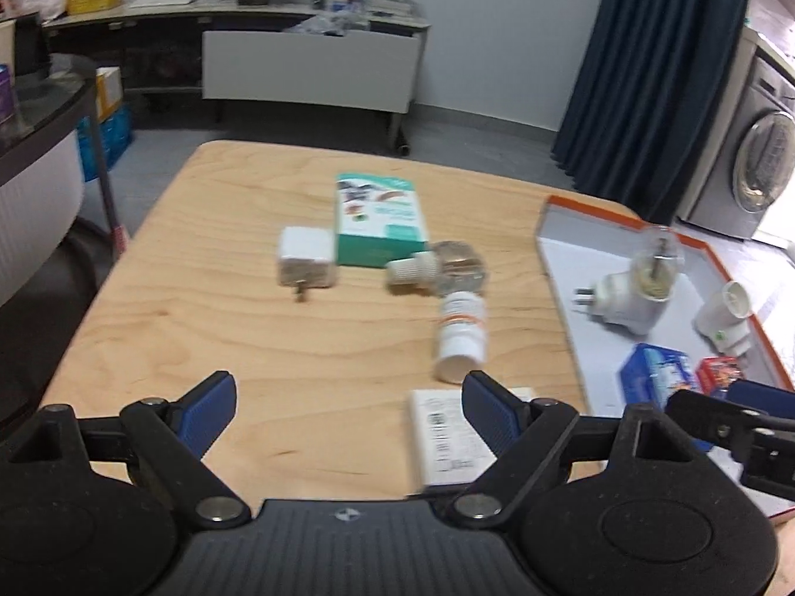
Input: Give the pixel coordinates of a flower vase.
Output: Not in the image.
Input: The white cylindrical pill bottle is how far from the camera, in inches? Digits only.
Output: 10.3
Input: Where in the image can you see the boxy white plug adapter?
Output: [307, 262]
Input: Point to the flat white carton, then give the depth in inches.
Output: [447, 435], 8.3 inches
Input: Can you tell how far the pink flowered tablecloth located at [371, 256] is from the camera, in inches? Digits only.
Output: Pink flowered tablecloth not visible.
